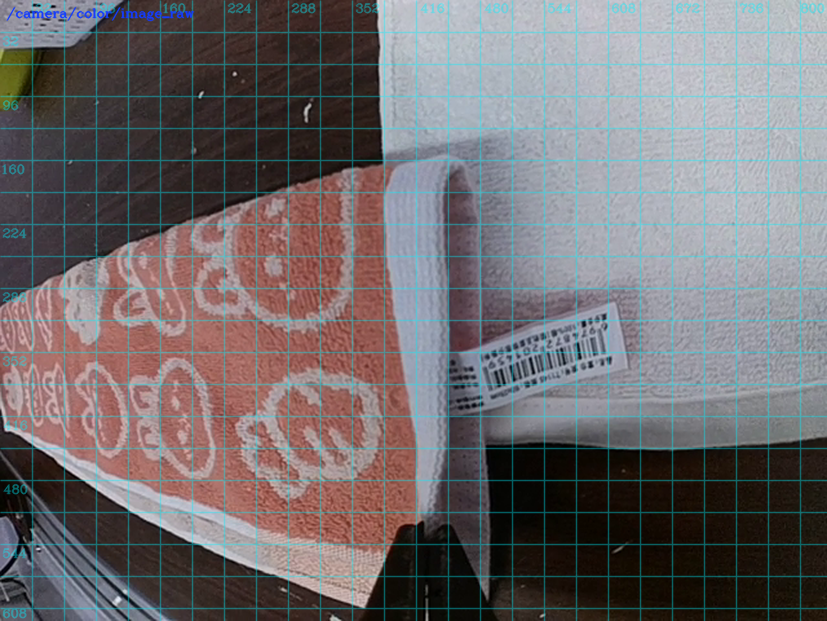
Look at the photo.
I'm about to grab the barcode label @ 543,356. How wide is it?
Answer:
about 1.5 centimetres
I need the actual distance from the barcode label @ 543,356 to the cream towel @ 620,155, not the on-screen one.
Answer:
about 4.9 centimetres
